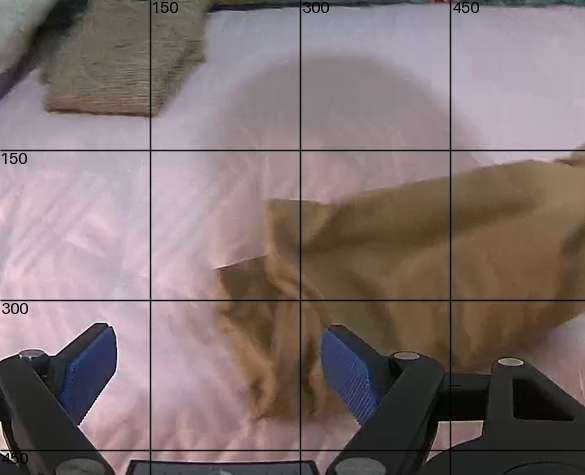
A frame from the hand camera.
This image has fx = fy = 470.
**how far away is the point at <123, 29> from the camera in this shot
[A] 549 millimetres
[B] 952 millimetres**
A

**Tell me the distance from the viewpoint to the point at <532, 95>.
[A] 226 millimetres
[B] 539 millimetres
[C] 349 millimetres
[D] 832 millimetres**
B

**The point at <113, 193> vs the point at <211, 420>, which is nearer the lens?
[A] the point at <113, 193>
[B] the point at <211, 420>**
B

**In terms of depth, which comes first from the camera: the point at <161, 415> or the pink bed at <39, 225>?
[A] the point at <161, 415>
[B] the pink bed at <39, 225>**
A

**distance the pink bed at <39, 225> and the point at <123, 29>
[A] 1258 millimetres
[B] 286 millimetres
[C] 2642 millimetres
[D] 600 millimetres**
B

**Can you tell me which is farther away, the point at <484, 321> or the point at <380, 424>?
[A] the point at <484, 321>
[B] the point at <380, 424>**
A

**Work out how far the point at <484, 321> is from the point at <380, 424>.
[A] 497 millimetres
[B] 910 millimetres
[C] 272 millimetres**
C

